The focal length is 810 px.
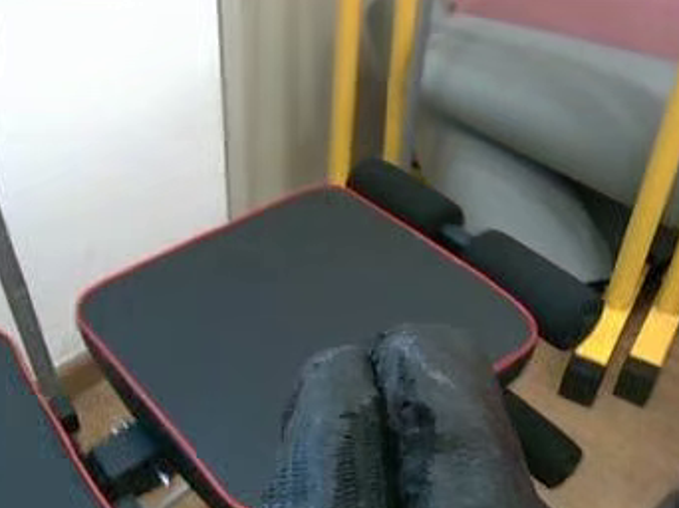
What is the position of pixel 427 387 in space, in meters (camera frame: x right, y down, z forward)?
(0.009, 0.013, 0.079)

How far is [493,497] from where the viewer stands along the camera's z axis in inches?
2.63

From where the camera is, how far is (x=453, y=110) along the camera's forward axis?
119.1 cm

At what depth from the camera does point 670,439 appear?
1108 mm

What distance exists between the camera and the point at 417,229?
2.449 feet

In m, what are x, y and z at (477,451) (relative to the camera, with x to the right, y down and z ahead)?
(0.012, 0.017, 0.071)

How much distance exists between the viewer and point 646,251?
1.16 metres

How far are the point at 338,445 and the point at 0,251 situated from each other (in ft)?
2.25

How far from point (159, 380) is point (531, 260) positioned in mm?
338

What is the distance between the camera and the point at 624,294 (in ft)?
3.96

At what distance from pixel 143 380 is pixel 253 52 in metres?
0.79

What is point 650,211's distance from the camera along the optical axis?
112.0 centimetres

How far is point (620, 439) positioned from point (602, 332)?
0.519ft

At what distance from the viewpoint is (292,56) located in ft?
4.31

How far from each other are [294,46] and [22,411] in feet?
2.91

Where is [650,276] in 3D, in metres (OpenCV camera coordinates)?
(0.509, 0.036, 1.313)

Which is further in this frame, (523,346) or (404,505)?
(523,346)

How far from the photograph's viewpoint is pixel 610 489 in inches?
40.76

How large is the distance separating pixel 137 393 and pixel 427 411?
48.1 centimetres
